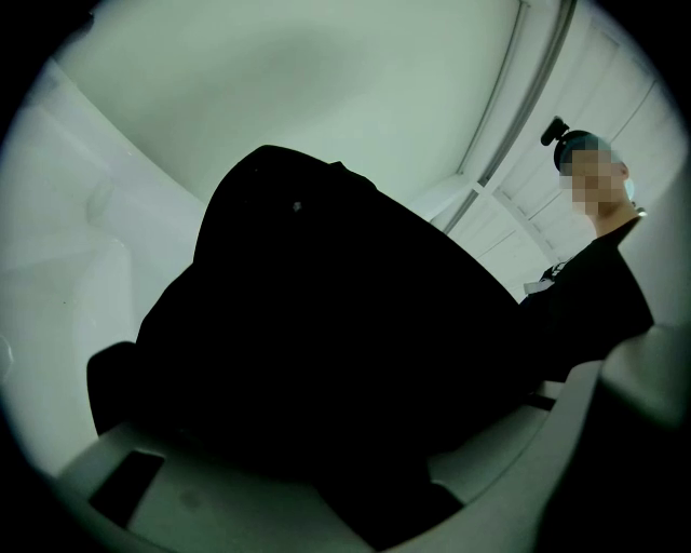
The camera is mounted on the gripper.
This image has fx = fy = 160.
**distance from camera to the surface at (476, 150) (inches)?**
Approximately 37.8 in.

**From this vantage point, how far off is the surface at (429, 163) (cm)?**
Approximately 89.2 cm.

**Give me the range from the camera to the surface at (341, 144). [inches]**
Approximately 18.7 in.

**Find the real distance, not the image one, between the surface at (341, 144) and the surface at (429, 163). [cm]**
Approximately 76.0 cm.

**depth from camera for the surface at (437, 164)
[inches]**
Approximately 37.9 in.

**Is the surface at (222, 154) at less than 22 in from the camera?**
Yes.

